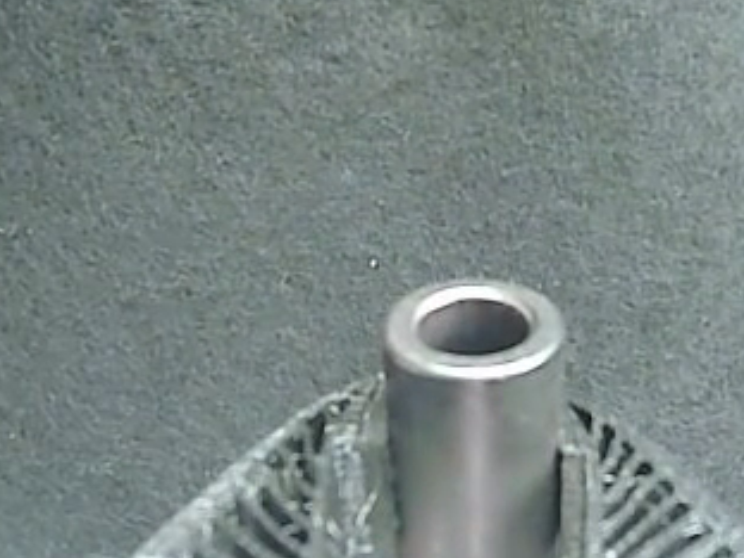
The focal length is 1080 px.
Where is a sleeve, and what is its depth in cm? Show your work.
Position in the image: (480, 456)
Edges: (389, 459), (559, 459)
Apparent span = 559 − 389 = 170 px
Real span ≈ 1.8 cm
Distance = focal length × real span / apparent span = 1080 × 1.8 / 170 = 11.4 cm
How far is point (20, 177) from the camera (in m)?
0.197
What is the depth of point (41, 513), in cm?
19.7
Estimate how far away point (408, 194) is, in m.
0.208
